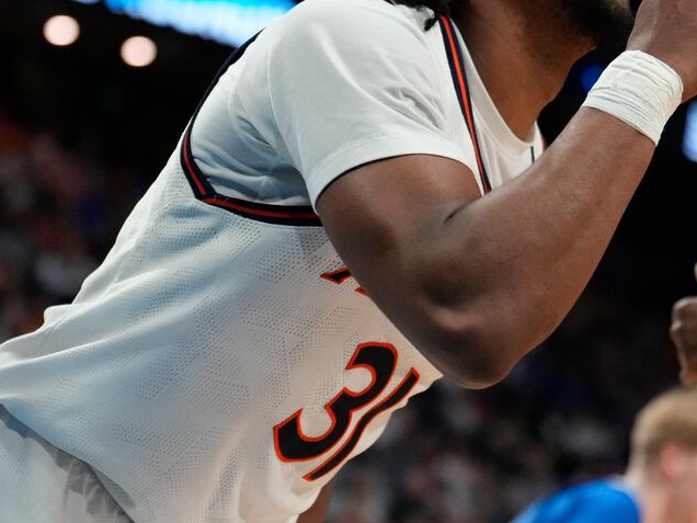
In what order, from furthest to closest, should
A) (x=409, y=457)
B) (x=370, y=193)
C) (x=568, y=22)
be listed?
(x=409, y=457)
(x=568, y=22)
(x=370, y=193)

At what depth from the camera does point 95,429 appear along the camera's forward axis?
2.41 meters

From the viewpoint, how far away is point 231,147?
2.47m

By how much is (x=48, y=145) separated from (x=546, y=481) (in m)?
6.07

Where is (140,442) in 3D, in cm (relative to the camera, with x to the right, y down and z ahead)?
(-29, 25, 240)

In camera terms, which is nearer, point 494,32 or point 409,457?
point 494,32

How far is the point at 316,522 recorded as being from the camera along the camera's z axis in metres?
2.98

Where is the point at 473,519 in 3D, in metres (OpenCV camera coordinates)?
(1.05, 2.16, 14.87)

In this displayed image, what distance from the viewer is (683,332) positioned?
3180mm

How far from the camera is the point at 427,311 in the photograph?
2059 mm

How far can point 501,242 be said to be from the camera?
6.75ft

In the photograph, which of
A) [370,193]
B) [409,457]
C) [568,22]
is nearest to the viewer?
[370,193]

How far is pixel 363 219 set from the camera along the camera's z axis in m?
2.13

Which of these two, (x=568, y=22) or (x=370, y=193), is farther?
(x=568, y=22)

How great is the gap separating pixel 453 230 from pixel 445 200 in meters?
0.06

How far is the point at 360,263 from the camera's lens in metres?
2.13

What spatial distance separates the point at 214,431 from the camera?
7.90 ft

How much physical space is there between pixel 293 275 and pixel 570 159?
44 cm

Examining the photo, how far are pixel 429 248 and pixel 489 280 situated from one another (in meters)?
0.08

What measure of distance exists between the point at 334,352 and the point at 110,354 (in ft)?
1.03

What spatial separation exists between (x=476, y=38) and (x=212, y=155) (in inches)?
17.0

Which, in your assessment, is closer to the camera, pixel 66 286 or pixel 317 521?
pixel 317 521

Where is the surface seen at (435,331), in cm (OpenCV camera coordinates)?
(10, 8, 206)
